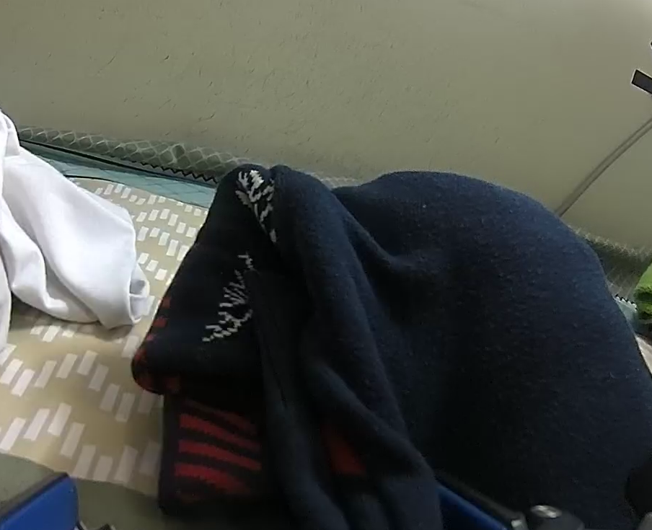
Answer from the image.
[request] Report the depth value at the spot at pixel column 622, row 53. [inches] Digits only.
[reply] 20.2
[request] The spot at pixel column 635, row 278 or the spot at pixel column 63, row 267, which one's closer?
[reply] spot at pixel column 63, row 267
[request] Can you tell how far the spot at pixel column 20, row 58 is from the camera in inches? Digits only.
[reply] 16.4
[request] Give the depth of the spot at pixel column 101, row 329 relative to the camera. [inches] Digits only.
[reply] 8.7
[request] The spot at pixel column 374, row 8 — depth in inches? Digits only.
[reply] 18.2
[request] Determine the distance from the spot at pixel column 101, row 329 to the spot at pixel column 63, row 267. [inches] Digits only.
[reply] 1.3
